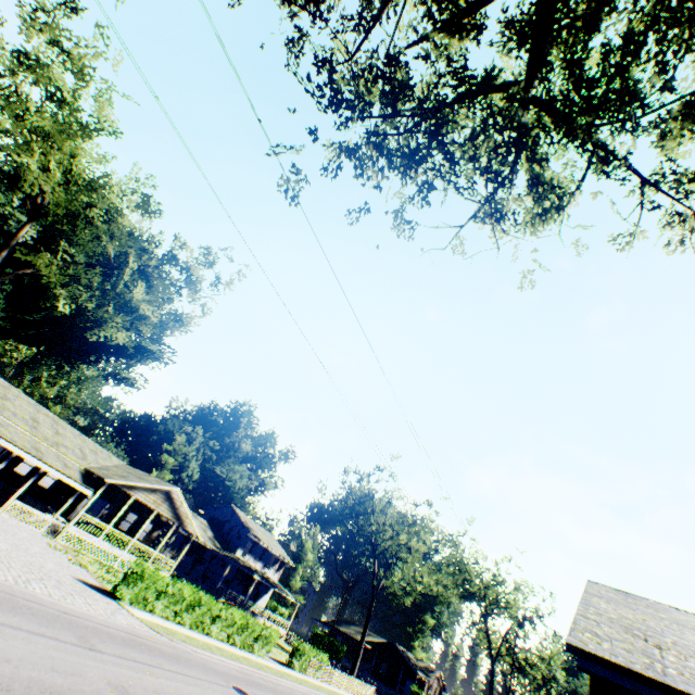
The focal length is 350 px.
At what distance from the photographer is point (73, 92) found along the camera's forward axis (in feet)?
57.7

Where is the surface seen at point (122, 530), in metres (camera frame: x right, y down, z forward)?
(-19.93, 16.18, 30.73)

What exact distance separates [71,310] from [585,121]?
23.0 m

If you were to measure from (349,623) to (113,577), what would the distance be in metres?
65.1

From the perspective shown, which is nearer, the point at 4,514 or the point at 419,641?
the point at 4,514

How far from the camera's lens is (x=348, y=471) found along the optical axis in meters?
48.2

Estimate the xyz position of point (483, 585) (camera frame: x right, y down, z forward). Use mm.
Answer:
(23470, 41049, 59844)

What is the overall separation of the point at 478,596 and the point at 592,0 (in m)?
71.8

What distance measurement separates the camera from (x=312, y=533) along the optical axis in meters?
77.6

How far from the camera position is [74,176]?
18578mm

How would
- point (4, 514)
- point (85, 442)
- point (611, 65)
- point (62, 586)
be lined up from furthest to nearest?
point (85, 442), point (4, 514), point (62, 586), point (611, 65)

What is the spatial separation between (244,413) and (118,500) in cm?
4027

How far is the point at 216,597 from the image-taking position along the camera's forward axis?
121 ft

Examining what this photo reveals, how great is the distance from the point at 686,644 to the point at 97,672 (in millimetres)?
14000

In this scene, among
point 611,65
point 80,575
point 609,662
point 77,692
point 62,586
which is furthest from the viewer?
point 80,575

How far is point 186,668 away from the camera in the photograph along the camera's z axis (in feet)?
47.9

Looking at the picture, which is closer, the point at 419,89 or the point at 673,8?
the point at 673,8

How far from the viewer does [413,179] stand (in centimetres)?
1080

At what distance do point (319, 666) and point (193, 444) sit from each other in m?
40.1

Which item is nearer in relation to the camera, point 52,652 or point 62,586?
point 52,652

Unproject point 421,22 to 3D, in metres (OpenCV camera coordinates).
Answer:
(1.90, -8.29, 8.86)

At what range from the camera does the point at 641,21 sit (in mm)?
6598

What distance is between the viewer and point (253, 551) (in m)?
47.0
